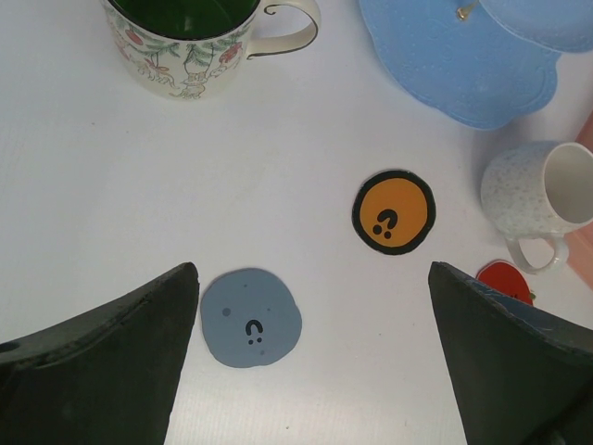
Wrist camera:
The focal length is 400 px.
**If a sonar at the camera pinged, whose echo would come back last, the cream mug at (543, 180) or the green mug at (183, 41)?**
the cream mug

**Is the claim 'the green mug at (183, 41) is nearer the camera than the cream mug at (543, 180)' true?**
yes

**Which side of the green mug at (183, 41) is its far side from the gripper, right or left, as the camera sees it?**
left

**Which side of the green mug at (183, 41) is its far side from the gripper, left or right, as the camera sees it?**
left

